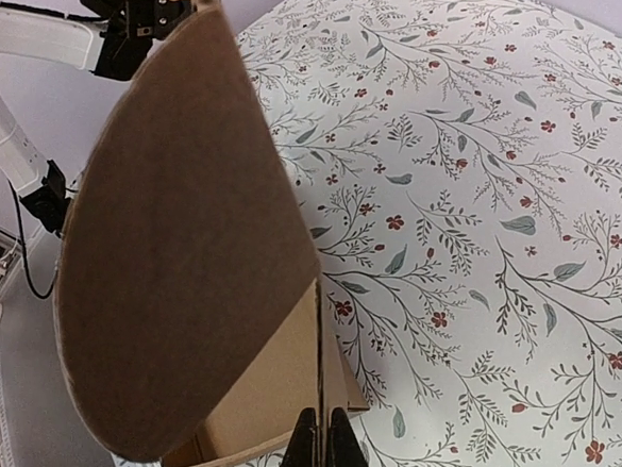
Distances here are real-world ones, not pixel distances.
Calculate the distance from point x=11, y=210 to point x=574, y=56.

107.4 cm

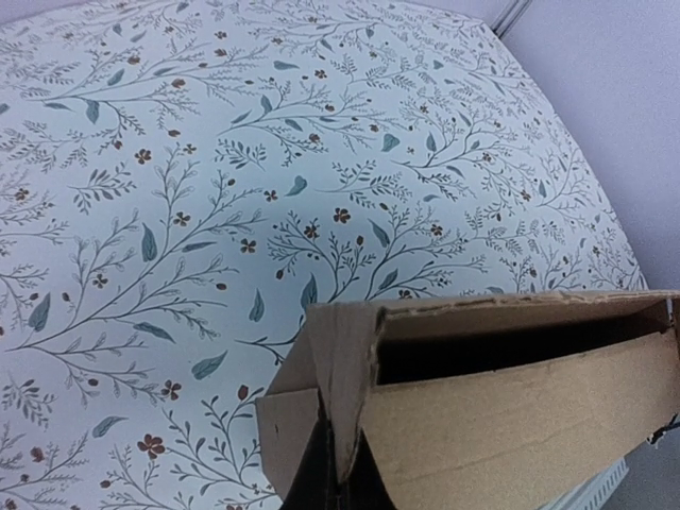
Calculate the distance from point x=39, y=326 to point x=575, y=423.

34.7 cm

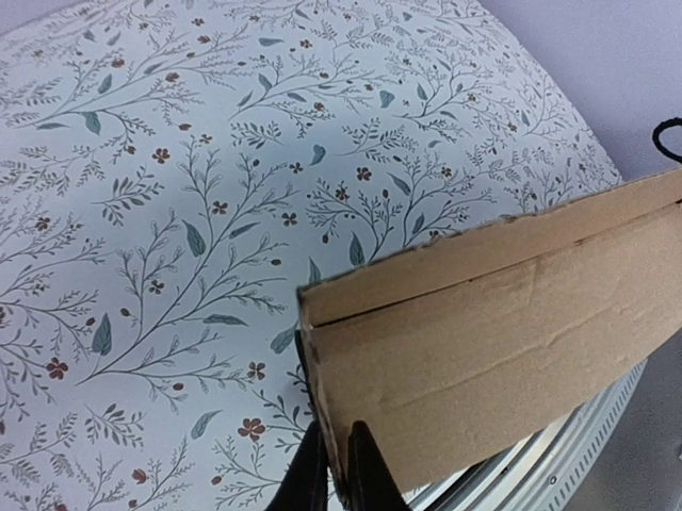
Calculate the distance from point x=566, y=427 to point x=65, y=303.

51.6 cm

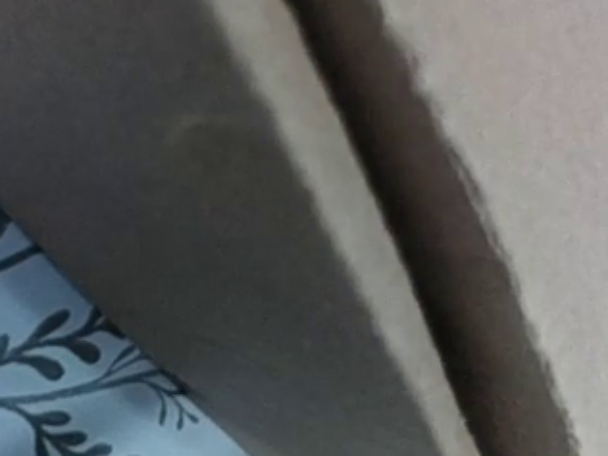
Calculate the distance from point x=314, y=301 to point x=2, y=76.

3.4 cm

